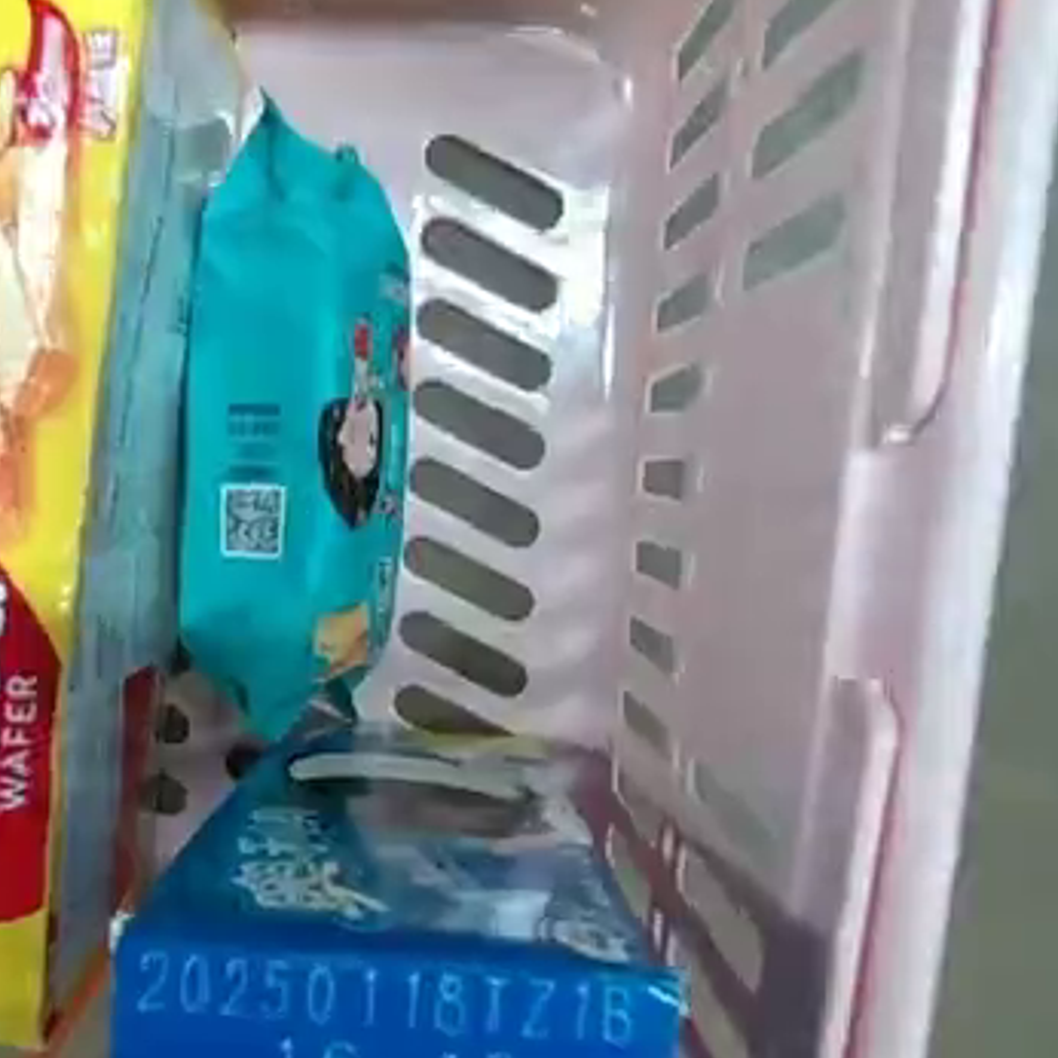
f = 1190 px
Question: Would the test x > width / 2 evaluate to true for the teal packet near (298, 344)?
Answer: no

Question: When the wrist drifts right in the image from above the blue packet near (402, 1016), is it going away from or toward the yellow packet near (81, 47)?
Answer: away from

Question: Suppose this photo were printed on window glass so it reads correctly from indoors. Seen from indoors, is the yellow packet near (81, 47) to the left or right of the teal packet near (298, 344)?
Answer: left

